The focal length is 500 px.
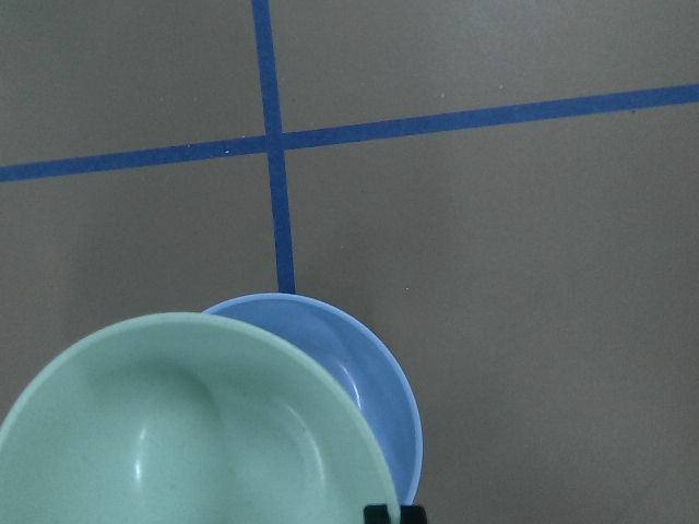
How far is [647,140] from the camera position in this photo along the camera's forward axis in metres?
0.274

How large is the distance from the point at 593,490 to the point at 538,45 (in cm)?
24.7

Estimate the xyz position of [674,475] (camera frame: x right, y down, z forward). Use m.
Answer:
(0.173, 0.115, 0.267)

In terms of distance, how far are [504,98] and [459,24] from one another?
0.050 metres

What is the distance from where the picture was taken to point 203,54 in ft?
0.986

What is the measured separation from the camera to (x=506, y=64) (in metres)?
0.283

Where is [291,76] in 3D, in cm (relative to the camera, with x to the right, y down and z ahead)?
(-3.4, -10.7, 29.5)

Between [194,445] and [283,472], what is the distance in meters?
0.036

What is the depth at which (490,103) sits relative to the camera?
283 millimetres

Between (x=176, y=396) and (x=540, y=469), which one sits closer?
(x=176, y=396)

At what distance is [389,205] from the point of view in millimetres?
287

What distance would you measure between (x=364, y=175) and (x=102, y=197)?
15.9 cm

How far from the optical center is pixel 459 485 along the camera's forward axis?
0.278 m

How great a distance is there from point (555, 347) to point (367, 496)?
0.485ft

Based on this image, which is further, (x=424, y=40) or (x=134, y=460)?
(x=424, y=40)

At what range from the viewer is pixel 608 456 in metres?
0.271

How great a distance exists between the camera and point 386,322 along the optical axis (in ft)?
0.935

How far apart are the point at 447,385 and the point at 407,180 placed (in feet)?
0.385

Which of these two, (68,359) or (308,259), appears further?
(308,259)

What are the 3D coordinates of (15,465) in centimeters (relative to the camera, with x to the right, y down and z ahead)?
(-11.4, 7.0, 17.1)

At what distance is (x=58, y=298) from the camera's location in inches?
11.97
